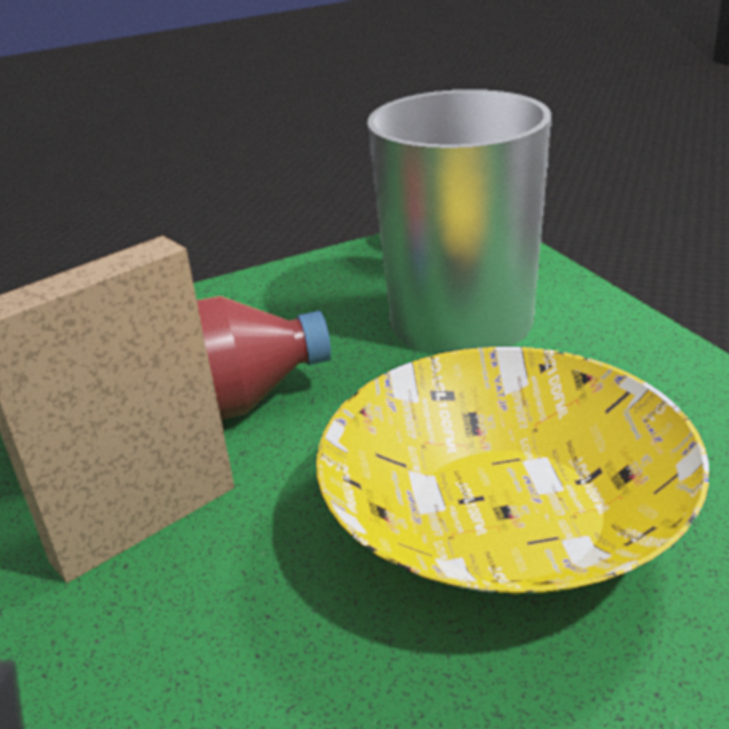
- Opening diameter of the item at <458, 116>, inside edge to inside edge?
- about 10 cm
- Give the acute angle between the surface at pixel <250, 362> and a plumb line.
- about 16 deg
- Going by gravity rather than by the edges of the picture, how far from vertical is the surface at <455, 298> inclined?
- about 3 deg
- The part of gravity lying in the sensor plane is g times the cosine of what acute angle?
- about 32 deg
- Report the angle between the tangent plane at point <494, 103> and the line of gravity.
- about 2 deg
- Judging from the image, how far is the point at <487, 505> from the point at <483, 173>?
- about 18 cm
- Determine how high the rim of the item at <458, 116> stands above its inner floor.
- about 14 cm
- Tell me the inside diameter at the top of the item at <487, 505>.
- about 17 cm
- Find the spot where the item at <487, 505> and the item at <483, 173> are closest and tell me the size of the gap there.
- about 6 cm
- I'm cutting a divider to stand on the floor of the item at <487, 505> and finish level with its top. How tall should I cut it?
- about 4 cm
